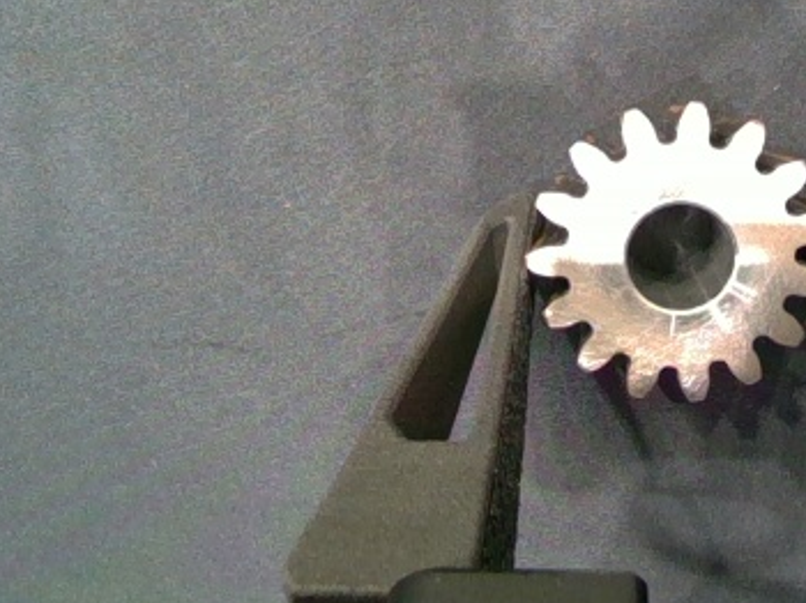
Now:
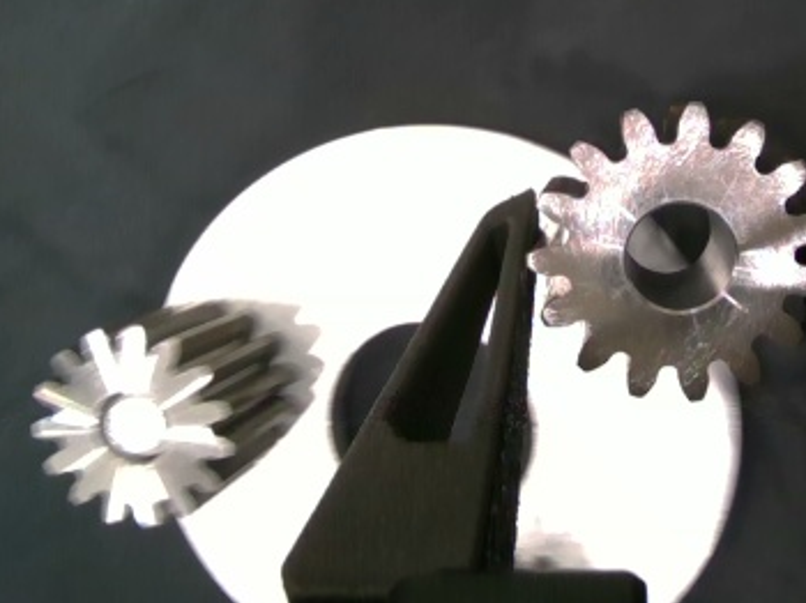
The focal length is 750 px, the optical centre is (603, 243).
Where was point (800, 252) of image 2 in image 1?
on the gripper
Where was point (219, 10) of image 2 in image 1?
out of view
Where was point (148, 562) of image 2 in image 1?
out of view
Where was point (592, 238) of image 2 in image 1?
moved
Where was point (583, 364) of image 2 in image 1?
moved
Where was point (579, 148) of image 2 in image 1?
moved
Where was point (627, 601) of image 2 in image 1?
on the gripper
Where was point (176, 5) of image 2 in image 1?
out of view
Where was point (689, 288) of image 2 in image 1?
on the gripper
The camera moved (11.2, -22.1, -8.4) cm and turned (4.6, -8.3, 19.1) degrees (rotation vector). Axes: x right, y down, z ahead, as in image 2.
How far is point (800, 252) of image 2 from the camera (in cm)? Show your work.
In image 1: it moves with the camera, so can't triangulate
Depth: about 10.8 cm
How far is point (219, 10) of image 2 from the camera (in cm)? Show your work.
In image 1: out of view, so can't triangulate
Depth: about 17.1 cm
